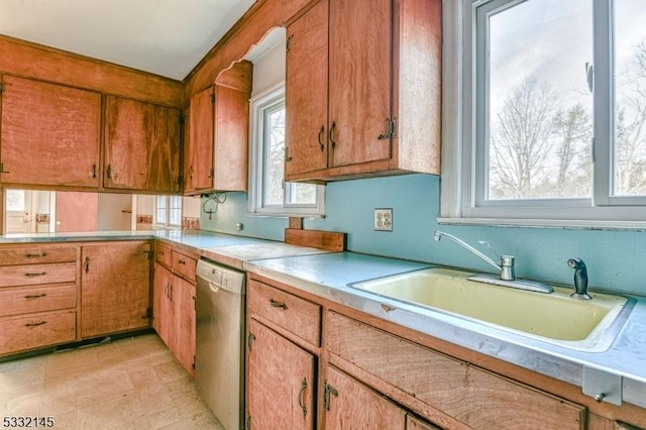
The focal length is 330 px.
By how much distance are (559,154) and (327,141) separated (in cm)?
91

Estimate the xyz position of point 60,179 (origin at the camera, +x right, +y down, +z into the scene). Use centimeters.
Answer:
(-224, -31, 284)

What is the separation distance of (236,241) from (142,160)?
1570 millimetres

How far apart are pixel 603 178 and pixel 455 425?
0.90m

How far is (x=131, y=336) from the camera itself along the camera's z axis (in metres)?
2.84

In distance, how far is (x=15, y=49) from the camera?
2.61m

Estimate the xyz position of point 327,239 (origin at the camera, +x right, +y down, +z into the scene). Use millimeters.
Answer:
(27, 145, 1947)

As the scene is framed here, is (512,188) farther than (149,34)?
No

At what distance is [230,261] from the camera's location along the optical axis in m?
1.62

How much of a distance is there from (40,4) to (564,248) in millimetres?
3173

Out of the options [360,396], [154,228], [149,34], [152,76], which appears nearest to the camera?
[360,396]

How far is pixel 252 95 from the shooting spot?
286 centimetres

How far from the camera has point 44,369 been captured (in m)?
2.27

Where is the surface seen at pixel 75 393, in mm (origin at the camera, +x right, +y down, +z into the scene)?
(-1486, 1068, 1996)

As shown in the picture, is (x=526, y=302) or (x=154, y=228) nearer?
(x=526, y=302)

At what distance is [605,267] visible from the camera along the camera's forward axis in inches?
39.8

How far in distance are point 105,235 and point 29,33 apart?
1615 millimetres

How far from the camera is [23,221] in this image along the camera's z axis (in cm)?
521

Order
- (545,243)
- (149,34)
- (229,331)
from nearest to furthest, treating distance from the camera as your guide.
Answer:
(545,243)
(229,331)
(149,34)

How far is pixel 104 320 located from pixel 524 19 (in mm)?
3319

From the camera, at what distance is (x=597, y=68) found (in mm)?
1083

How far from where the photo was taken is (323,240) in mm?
1977

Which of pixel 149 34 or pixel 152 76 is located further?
pixel 152 76
